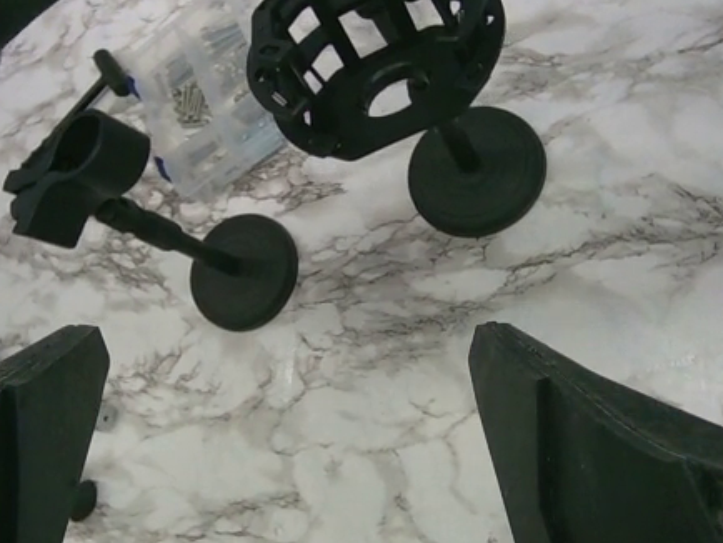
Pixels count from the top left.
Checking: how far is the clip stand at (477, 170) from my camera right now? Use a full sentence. The camera is separated from the clip stand at (477, 170) by 51 cm.
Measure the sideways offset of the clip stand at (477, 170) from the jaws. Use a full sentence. Relative to the jaws, the side-to-side position of the clip stand at (477, 170) is 14 cm right.
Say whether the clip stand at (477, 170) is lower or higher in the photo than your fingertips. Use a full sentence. The clip stand at (477, 170) is higher in the photo.
